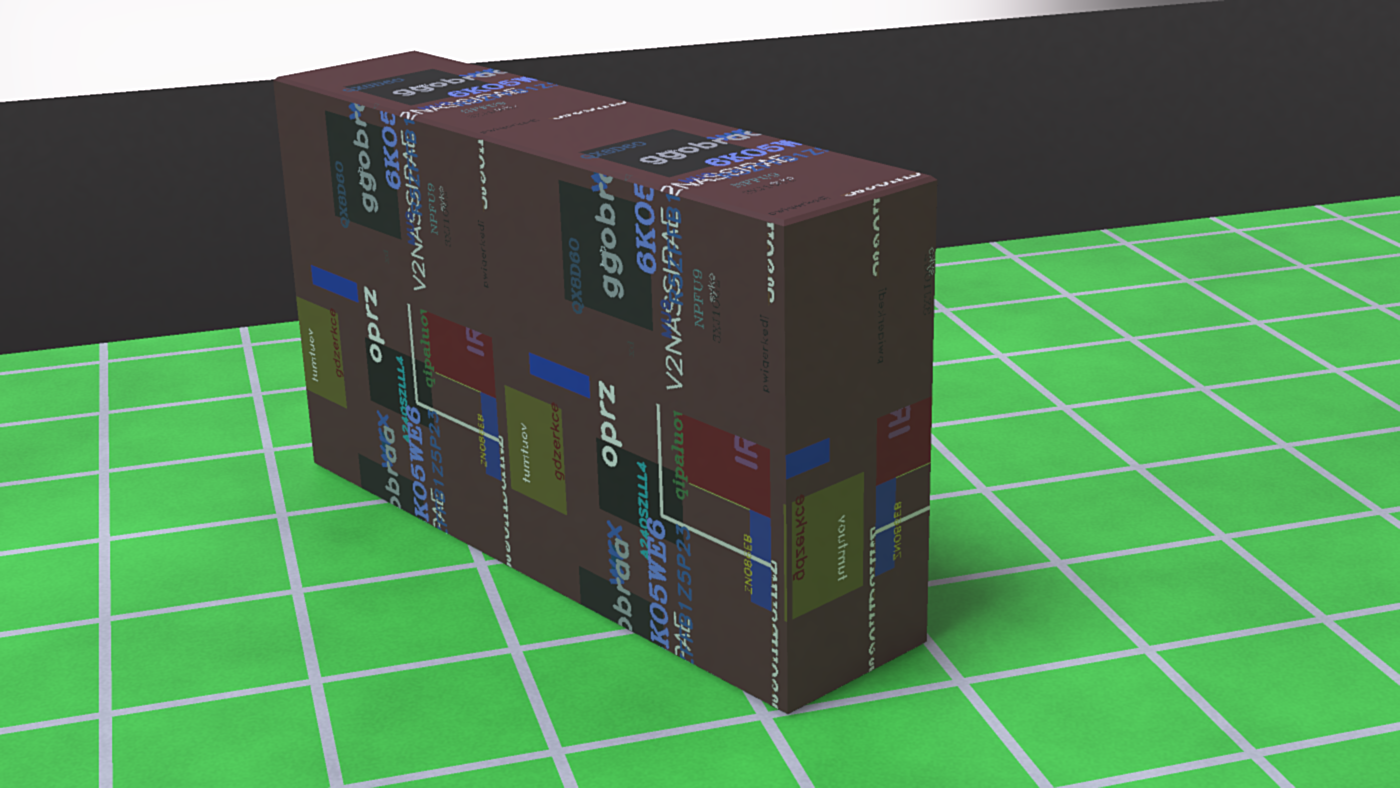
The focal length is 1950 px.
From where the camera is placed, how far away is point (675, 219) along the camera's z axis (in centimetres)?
35.1

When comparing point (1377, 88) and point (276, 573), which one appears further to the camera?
point (1377, 88)

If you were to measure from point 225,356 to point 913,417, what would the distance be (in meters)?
0.255

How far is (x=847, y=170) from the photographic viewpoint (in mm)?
359

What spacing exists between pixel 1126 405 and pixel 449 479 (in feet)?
0.593

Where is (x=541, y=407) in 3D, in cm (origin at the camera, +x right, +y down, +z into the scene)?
(-3.2, 0.3, 39.9)

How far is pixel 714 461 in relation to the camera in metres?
0.362

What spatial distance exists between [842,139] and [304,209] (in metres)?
3.570

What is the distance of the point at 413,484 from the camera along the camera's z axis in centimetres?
44.7

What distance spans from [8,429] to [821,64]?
421.5cm

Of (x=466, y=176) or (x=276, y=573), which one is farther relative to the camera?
(x=276, y=573)

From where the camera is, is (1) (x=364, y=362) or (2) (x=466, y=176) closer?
(2) (x=466, y=176)

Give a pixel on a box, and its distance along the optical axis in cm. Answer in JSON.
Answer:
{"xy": [625, 356], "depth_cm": 37.3}

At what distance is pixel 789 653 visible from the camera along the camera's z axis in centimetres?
36.1

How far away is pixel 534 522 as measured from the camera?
0.413 m

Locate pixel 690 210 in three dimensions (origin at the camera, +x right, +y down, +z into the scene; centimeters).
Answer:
(-0.2, -3.3, 34.7)

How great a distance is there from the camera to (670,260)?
0.355 m

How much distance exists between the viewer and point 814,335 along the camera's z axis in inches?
13.49
